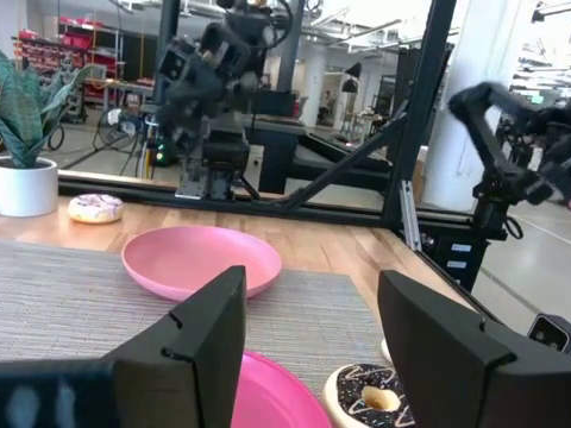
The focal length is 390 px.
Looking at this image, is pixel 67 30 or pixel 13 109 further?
pixel 67 30

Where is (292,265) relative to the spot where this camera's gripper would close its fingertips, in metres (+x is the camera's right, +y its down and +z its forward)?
(0.000, 0.056, 0.460)

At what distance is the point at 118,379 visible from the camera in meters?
0.035

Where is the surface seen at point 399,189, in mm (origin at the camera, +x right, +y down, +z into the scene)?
(228, -49, 777)

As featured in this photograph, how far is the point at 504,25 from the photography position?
188.0 centimetres

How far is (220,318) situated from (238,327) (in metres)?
0.017

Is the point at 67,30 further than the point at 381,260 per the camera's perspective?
Yes

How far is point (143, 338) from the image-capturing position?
6.5cm

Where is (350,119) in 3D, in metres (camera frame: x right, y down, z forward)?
(0.667, -0.974, 3.982)

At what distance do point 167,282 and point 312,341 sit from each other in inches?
7.13

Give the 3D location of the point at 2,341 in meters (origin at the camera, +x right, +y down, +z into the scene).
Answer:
(-0.245, 0.111, 0.327)

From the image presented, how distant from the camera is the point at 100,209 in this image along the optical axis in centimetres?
59.3

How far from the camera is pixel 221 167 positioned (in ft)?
2.378

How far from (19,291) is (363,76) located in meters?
3.936

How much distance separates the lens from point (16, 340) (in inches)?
13.04

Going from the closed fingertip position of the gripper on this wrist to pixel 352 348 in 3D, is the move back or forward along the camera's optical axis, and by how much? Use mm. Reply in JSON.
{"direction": "forward", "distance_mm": 294}

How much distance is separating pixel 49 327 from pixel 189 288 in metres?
0.143

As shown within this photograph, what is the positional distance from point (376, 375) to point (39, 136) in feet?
1.803

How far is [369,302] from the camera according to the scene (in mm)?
505

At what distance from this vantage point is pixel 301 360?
0.373 meters

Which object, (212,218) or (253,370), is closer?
(253,370)

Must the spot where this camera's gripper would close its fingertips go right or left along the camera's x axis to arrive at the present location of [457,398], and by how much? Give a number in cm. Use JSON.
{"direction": "right", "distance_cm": 2.2}

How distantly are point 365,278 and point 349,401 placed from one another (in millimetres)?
286

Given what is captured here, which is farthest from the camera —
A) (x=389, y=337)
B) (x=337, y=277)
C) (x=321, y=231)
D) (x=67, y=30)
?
(x=67, y=30)

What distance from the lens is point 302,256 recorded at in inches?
23.91

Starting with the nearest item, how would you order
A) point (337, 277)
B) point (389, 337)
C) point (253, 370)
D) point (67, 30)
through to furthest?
point (389, 337) → point (253, 370) → point (337, 277) → point (67, 30)

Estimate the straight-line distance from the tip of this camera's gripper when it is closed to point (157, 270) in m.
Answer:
0.396
